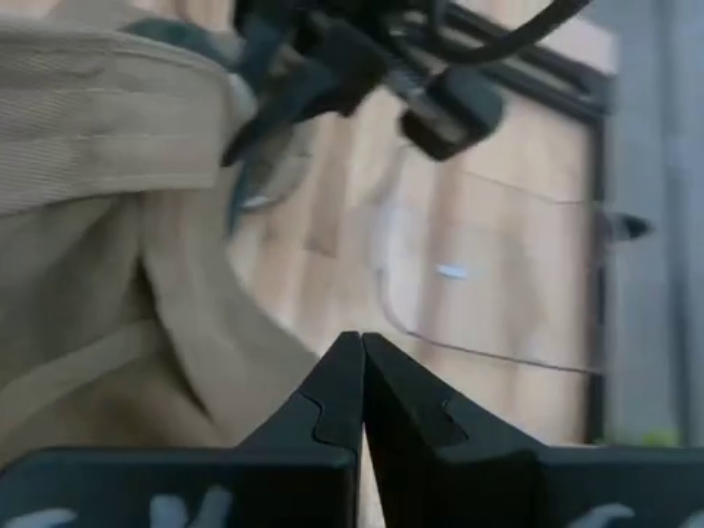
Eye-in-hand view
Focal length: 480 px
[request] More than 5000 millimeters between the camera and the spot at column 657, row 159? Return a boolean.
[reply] false
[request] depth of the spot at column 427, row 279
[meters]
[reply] around 0.510 meters
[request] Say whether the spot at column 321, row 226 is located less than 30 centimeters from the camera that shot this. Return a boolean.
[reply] false
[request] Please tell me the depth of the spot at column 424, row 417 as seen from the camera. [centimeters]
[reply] around 6.7 centimeters
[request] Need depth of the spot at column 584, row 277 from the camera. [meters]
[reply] around 0.602 meters
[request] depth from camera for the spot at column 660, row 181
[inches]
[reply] around 83.3 inches
